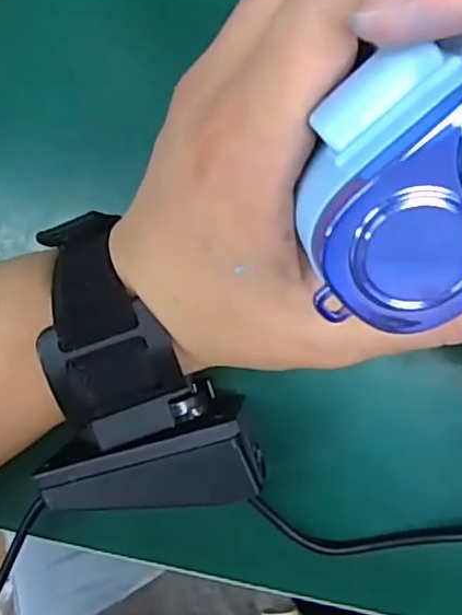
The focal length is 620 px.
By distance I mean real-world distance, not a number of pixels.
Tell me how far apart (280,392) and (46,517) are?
0.347ft

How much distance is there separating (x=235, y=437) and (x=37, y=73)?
16.2cm

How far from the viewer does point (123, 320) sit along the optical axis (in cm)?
16.7

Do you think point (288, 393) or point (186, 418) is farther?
point (288, 393)

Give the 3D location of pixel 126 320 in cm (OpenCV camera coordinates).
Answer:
(-2.8, 0.3, 16.7)

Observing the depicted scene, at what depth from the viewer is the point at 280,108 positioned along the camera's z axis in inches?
5.03

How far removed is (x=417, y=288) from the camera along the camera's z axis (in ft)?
0.420

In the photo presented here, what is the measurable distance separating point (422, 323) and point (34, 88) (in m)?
0.185

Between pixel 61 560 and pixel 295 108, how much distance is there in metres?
0.400

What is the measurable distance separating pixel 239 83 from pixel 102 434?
116 millimetres

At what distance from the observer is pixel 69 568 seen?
44.5 centimetres

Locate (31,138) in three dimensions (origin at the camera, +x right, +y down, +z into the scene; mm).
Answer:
(-81, -68, 239)

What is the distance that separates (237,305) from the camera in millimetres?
152

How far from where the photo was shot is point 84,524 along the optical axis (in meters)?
0.262

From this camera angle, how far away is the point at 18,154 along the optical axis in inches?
9.41

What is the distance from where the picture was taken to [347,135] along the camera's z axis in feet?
0.411

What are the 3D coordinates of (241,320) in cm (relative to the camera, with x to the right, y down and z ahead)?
(0.2, 0.2, 15.5)

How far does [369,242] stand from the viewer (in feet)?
0.403
